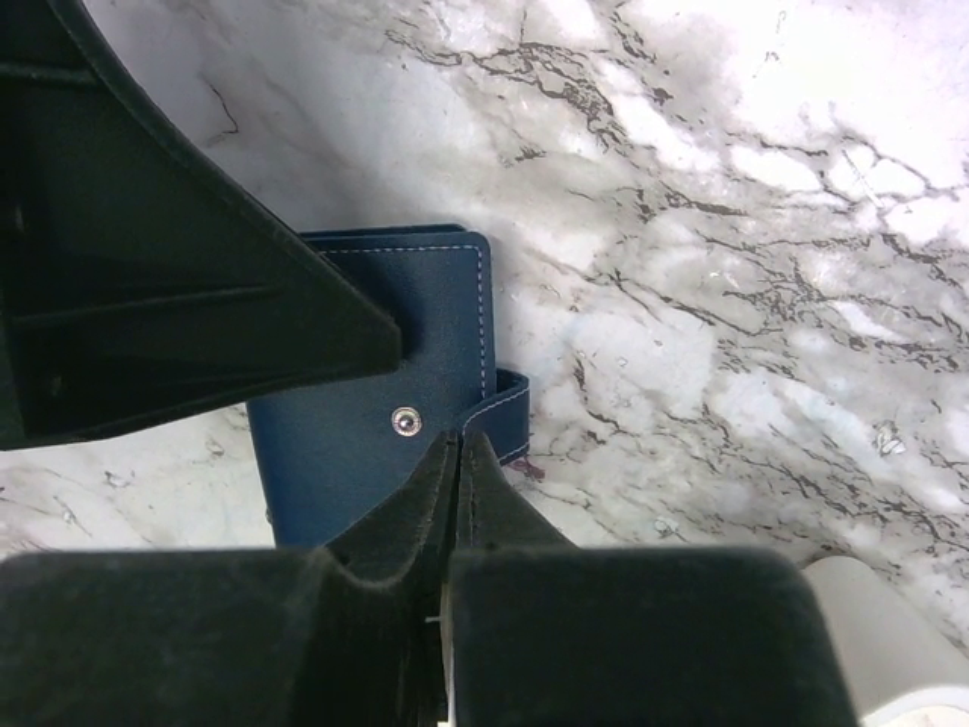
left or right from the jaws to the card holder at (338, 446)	Left.
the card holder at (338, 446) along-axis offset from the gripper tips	1.3 cm.
